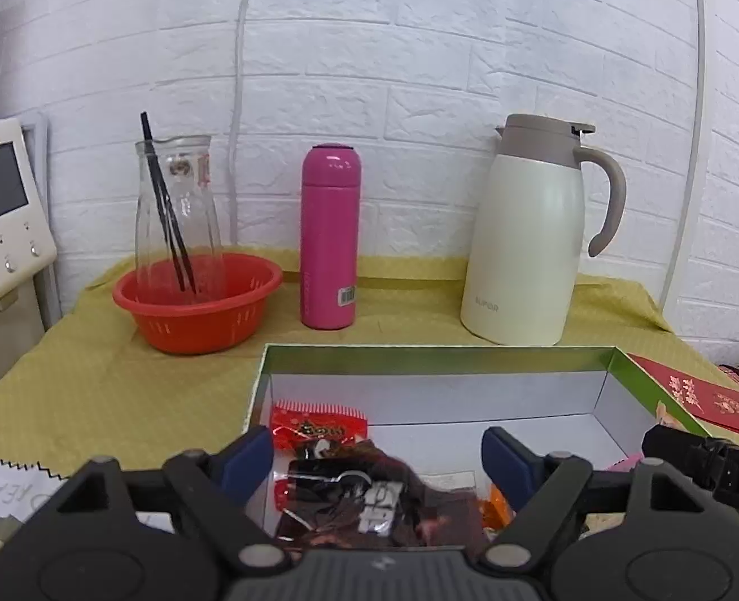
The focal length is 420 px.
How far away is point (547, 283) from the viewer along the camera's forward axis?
0.424 meters

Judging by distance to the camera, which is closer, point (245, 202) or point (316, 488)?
point (316, 488)

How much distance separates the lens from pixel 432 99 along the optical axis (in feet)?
1.510

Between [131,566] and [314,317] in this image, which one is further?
[314,317]

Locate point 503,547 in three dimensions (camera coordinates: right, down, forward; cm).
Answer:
(2.2, 4.0, 5.8)

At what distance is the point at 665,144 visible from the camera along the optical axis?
483 mm

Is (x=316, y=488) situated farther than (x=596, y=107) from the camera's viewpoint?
No

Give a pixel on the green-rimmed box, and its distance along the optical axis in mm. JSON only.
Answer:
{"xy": [430, 353], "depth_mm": 283}

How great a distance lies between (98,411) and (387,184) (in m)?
0.394

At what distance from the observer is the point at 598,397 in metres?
0.313

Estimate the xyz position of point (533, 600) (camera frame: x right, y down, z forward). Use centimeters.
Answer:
(2.3, 4.2, 4.4)

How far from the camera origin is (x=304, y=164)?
0.411 meters

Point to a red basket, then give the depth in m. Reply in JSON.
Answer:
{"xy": [198, 306], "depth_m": 0.344}

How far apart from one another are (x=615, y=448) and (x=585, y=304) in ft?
0.992

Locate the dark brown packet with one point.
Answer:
(374, 498)

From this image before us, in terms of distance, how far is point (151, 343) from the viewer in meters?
0.383

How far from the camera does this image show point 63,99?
1.344 ft

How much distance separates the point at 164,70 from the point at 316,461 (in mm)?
486

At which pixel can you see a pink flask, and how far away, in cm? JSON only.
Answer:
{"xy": [331, 237], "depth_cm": 43.0}

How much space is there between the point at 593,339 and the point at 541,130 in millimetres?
263

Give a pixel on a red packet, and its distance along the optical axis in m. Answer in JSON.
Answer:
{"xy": [316, 425], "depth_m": 0.272}

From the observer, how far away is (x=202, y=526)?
0.208ft

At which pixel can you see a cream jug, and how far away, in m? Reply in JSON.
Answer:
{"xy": [534, 233], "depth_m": 0.409}
